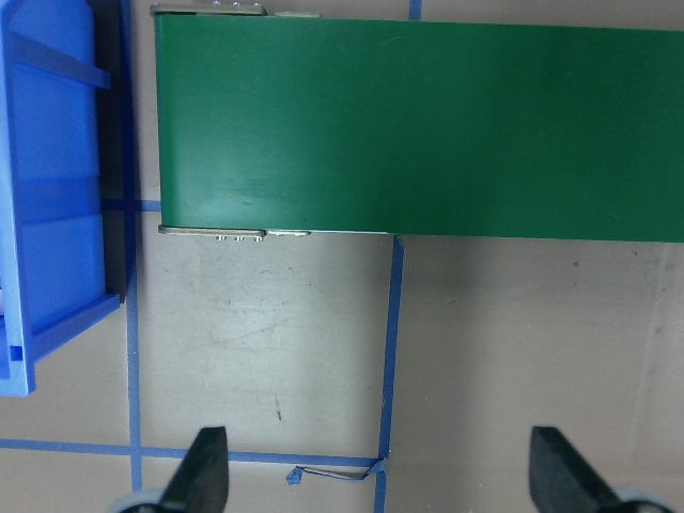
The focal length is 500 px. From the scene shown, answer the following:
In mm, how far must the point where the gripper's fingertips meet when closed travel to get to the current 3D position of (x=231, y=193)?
252

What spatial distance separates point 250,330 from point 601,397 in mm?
336

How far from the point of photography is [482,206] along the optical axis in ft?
1.21

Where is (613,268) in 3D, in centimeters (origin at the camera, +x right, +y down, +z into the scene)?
(24.3, 0.9, 44.7)

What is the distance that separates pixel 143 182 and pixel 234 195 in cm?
11.7

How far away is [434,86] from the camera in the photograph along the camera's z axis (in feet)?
1.17

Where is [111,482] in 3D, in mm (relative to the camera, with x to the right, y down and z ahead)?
(-230, 221, 487)

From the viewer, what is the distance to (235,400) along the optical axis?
471mm

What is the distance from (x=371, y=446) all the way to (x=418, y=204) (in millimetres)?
249

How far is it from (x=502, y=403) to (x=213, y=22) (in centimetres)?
40.7

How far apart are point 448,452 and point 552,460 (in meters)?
0.38

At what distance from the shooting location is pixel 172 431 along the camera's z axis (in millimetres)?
477

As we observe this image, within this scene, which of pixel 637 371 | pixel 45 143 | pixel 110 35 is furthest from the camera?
pixel 637 371

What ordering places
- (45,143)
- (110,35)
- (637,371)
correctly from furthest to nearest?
1. (637,371)
2. (110,35)
3. (45,143)

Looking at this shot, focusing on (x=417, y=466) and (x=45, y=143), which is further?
(x=417, y=466)

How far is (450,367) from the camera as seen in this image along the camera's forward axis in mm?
464

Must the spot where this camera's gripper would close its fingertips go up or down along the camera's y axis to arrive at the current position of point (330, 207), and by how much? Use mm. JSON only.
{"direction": "up", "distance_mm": 95}

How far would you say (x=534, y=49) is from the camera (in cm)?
35.0

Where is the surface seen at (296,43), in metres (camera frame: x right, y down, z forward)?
(-0.034, -0.152, 0.349)

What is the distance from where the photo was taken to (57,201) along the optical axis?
14.26 inches

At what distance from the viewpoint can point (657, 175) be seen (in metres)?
0.36

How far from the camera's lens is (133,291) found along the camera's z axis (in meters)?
0.45

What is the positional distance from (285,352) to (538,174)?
26.6 centimetres

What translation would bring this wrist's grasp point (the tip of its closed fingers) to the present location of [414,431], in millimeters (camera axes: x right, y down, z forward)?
(54, 108, 316)

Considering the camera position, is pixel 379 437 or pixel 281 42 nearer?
pixel 281 42

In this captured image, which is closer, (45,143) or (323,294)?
(45,143)

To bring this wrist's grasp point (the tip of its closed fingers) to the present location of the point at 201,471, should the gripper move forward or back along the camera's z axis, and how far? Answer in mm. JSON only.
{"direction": "back", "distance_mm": 41}
